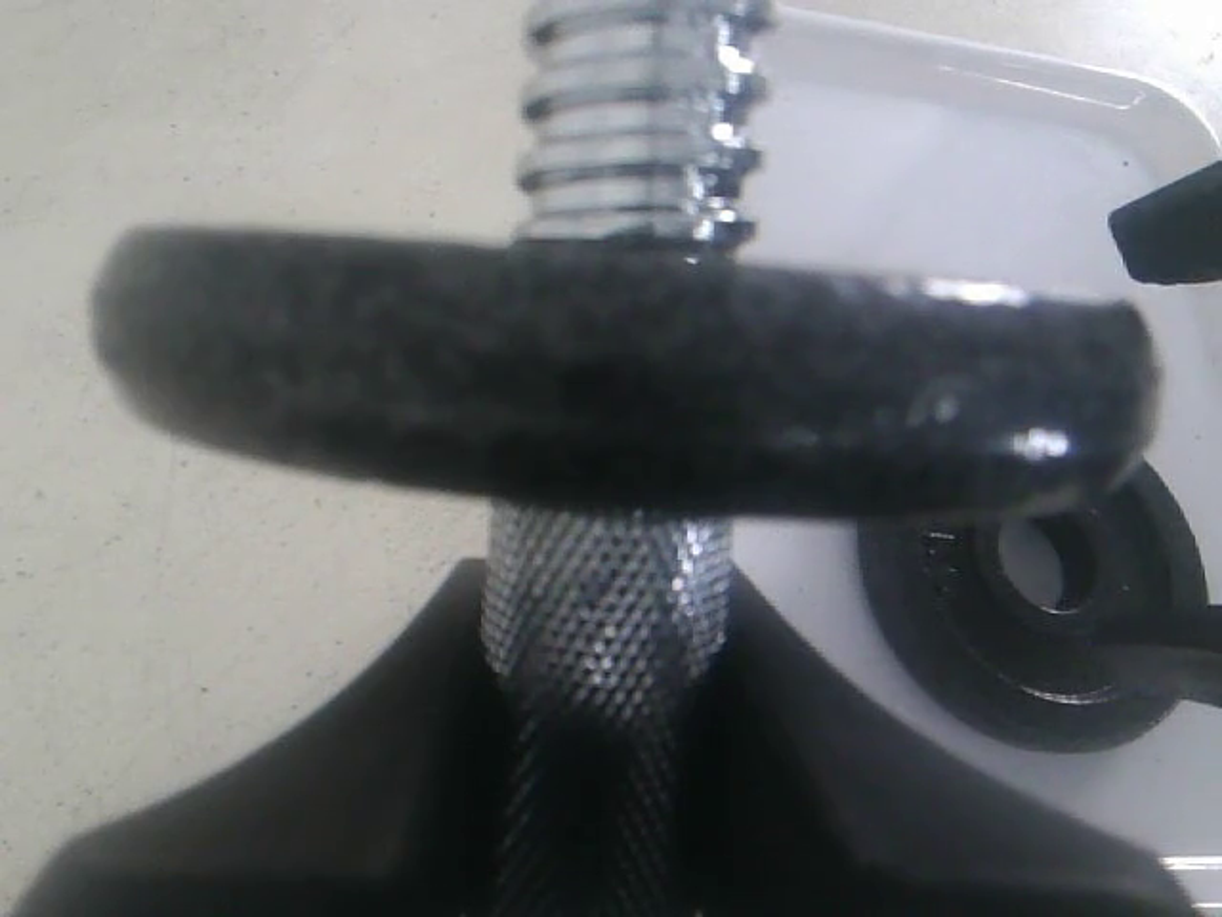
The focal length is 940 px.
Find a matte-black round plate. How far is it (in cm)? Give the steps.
Location: (1016, 667)
Edges: (897, 656), (1205, 590)
Size in pixels = sqrt((1205 - 897)^2 + (656 - 590)^2) = 315 px
Actual size ≈ 8.0 cm
Distance from the camera = focal length * actual size / size in pixels = 940 * 8.0 / 315 = 23.9 cm
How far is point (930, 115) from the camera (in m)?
0.31
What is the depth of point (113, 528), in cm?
22.1
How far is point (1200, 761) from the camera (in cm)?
24.0
